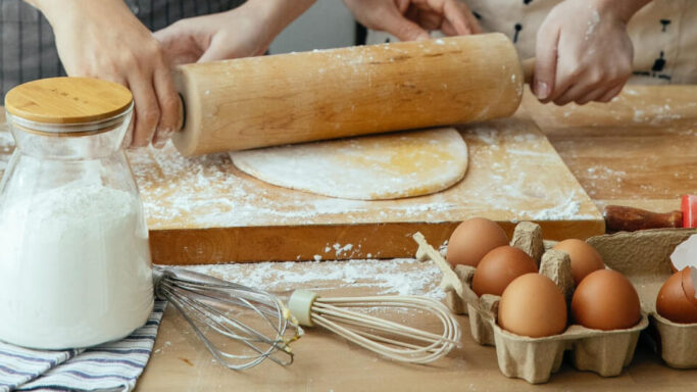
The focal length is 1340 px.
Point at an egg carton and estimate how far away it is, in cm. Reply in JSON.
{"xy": [524, 346], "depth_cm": 82.7}
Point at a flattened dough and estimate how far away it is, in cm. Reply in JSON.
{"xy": [364, 164], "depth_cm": 111.2}
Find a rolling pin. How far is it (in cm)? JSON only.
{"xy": [347, 91], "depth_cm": 113.5}
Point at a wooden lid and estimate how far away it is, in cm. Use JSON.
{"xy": [67, 100], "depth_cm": 81.5}
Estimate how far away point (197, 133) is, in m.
1.088
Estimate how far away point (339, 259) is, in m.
1.008
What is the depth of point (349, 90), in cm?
113.6
